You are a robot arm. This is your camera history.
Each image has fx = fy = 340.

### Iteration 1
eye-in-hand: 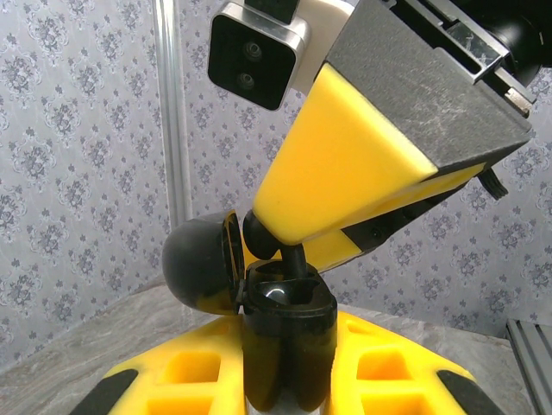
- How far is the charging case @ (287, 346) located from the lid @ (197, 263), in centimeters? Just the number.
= 2.4

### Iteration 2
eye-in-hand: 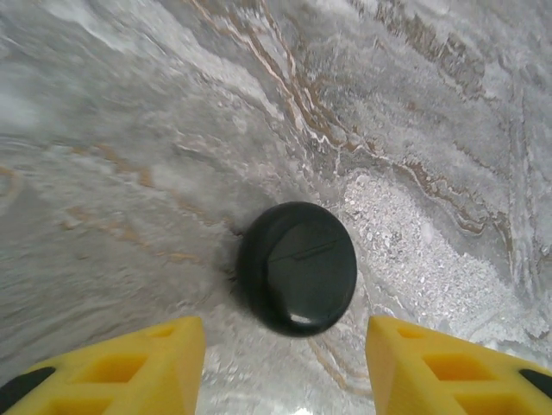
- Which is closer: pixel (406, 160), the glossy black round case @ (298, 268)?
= glossy black round case @ (298, 268)

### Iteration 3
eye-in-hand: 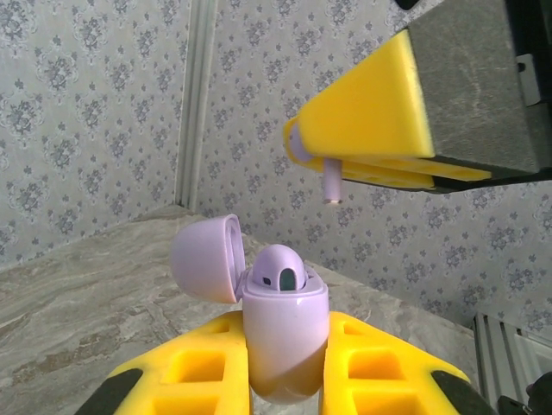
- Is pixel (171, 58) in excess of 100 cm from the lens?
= no
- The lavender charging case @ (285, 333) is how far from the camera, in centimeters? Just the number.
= 7.0
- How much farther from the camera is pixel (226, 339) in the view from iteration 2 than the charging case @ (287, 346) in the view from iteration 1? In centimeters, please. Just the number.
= 5.6
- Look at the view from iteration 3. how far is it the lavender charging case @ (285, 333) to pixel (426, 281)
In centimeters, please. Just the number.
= 71.4

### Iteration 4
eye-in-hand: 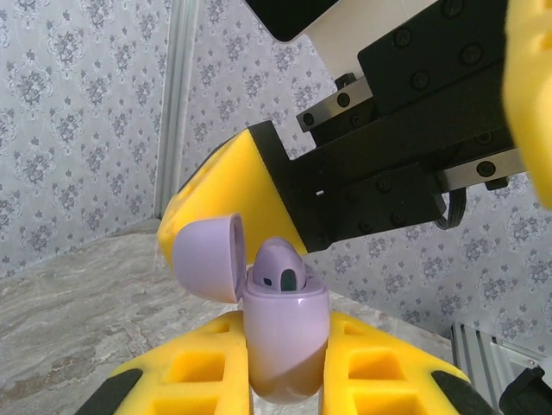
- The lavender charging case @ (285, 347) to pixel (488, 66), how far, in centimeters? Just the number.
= 9.9
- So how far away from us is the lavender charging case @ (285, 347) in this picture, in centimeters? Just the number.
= 7.0
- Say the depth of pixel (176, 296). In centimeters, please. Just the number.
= 58.7
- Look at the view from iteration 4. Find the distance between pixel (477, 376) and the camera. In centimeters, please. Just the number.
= 55.4
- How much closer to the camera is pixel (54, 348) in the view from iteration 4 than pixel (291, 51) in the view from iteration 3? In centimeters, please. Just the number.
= 25.2
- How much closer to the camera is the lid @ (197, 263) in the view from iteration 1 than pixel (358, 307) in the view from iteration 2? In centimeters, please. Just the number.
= 8.8
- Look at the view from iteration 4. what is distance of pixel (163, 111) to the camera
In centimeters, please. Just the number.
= 79.0
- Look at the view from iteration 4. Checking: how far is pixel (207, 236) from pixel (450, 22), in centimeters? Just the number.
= 9.4
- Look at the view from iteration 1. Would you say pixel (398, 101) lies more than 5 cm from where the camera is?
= yes
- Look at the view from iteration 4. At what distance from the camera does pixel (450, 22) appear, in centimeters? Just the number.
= 10.0
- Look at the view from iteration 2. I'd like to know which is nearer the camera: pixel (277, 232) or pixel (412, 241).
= pixel (277, 232)
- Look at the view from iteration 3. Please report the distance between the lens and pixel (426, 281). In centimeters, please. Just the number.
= 70.3
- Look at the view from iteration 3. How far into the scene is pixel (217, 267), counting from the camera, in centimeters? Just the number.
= 7.3
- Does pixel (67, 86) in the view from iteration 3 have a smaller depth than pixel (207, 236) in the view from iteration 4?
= no
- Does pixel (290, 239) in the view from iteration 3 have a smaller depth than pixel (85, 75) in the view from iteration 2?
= no
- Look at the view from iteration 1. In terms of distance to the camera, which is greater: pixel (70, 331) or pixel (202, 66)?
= pixel (202, 66)
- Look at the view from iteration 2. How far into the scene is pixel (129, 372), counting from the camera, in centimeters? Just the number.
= 6.9
